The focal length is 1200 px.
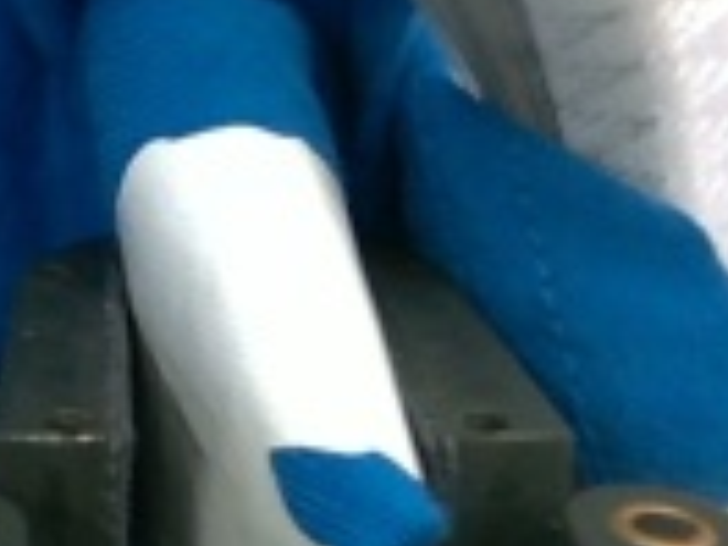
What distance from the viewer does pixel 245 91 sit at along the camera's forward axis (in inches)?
3.34

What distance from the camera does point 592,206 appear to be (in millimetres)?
86

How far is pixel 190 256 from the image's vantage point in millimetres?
77

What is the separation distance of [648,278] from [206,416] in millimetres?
31

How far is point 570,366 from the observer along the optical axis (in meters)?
0.09

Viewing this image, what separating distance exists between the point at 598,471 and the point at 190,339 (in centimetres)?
3.0

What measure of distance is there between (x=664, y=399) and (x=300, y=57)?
0.115 feet

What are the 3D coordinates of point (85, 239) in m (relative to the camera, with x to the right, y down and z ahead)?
(-0.023, -0.003, 0.097)

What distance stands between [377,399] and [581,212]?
0.02 metres

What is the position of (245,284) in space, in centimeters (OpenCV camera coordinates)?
(-0.8, 0.1, 7.5)

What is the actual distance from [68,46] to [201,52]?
0.02 meters

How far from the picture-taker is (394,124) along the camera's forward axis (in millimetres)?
94

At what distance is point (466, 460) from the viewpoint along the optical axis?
2.81 inches

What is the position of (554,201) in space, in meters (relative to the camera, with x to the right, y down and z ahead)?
(0.013, -0.005, 0.087)

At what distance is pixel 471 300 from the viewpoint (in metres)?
0.09

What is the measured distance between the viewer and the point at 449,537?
0.238ft

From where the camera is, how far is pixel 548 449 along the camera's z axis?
2.87 inches

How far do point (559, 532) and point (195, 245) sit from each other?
28mm
